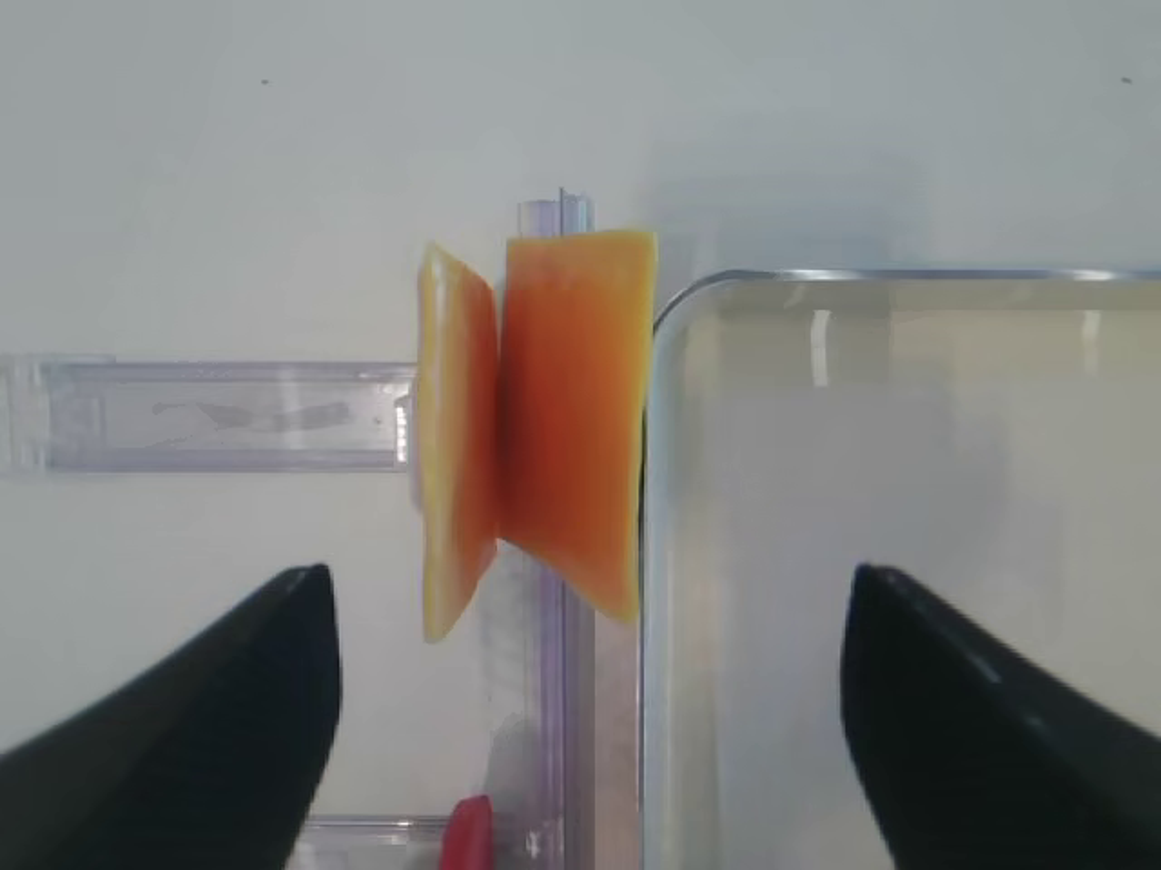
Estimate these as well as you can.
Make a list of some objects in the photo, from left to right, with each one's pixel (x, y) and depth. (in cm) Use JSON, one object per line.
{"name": "clear plastic organizer", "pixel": [140, 501], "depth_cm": 28.5}
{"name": "orange sponge", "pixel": [458, 352], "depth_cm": 19.2}
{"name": "orange sponge", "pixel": [575, 338], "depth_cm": 21.9}
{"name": "metal tray", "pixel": [995, 437], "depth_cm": 27.8}

